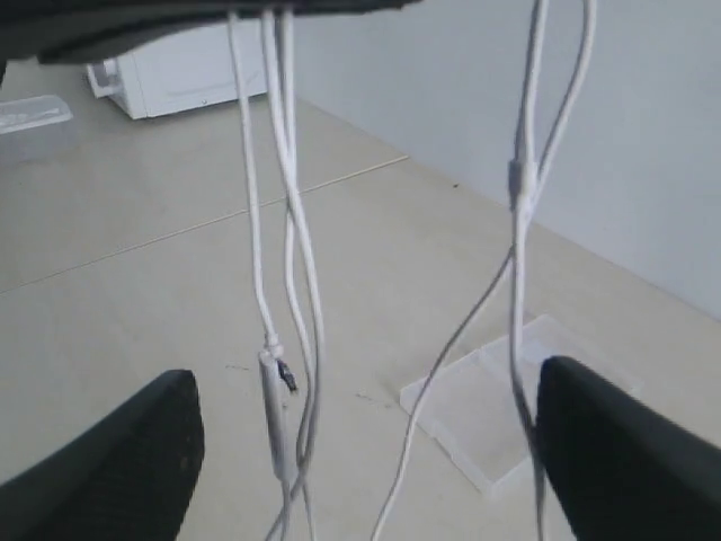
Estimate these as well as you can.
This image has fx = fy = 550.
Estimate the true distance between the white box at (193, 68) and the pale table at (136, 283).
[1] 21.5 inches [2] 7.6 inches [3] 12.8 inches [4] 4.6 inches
1

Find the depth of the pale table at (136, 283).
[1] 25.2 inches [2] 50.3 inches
1

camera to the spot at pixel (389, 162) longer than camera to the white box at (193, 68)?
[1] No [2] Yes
1

